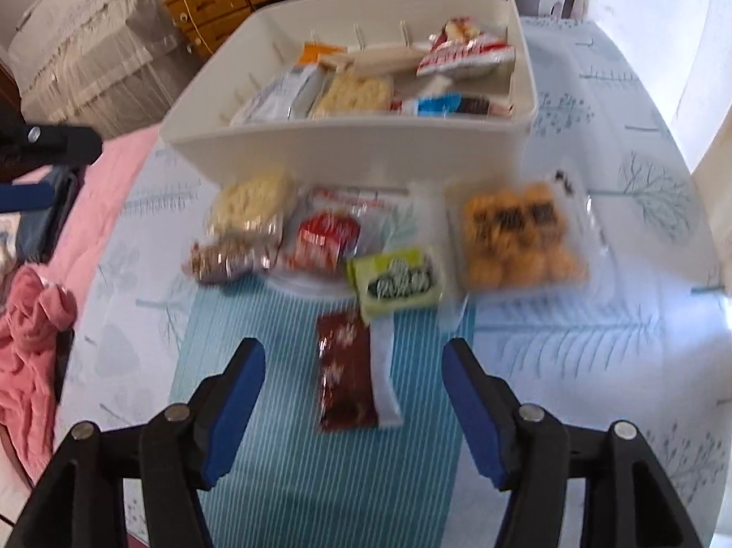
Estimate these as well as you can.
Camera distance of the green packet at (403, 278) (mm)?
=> The depth is 224 millimetres.
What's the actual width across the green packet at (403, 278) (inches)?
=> Best guess: 2.2 inches.
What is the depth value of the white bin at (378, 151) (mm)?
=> Somewhere near 230 millimetres.
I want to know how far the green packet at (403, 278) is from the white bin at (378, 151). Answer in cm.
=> 8.8 centimetres
